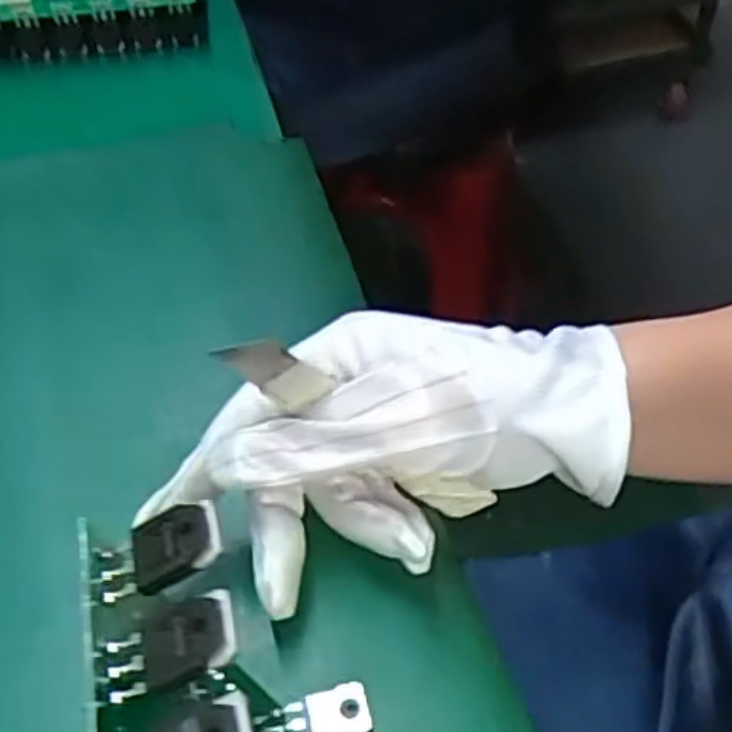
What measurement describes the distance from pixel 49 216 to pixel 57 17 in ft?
0.48

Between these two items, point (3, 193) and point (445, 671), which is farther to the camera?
point (3, 193)

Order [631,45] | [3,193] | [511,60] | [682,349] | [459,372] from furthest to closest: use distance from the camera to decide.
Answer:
[631,45], [511,60], [3,193], [682,349], [459,372]

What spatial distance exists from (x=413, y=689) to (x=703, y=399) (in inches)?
5.93

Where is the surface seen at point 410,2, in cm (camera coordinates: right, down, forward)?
(3.8, -30.8, 79.8)

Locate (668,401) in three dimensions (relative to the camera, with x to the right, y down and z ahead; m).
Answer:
(0.108, 0.013, 0.327)

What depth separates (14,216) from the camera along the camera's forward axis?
18.68 inches

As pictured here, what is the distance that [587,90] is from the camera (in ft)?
5.47

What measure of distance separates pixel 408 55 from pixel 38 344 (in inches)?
20.80

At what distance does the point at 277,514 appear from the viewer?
0.30m

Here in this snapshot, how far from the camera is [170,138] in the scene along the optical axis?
1.701 ft

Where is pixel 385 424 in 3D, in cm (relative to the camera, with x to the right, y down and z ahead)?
(0.6, 1.8, 28.4)

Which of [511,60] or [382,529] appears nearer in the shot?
[382,529]

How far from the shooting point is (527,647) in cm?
36.9

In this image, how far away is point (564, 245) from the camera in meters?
1.40

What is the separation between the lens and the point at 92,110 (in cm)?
52.7

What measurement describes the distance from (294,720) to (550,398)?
0.426 ft

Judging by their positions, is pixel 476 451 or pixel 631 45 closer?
pixel 476 451

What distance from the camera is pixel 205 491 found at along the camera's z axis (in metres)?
0.29

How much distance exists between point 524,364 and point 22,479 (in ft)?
0.64

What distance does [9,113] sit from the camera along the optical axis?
1.730 ft

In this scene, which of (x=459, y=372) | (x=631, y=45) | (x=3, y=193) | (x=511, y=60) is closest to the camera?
(x=459, y=372)

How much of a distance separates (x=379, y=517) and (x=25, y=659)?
12.9 cm
